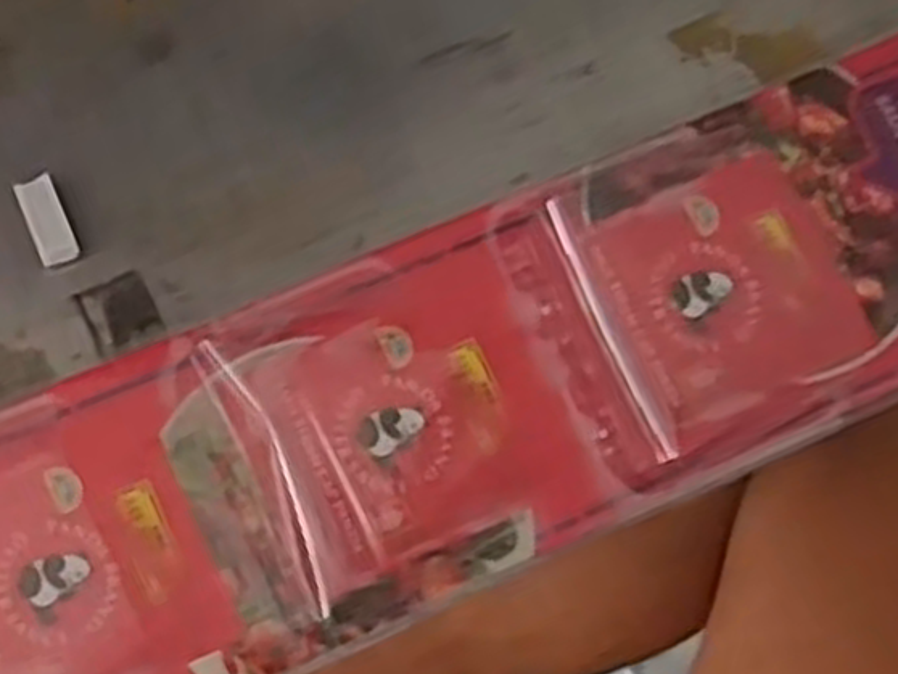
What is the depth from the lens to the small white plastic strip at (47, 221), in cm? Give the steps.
Edge pixels: (31, 178), (67, 266)
True size across the line of sight ≈ 3.0 cm
Size in the image = √((67 − 31)² + (266 − 178)²) = 95 px
Focal length ≈ 1170 px
Distance from the camera = focal length × true size / size in the image = 1170 × 3.0 / 95 = 36.9 cm
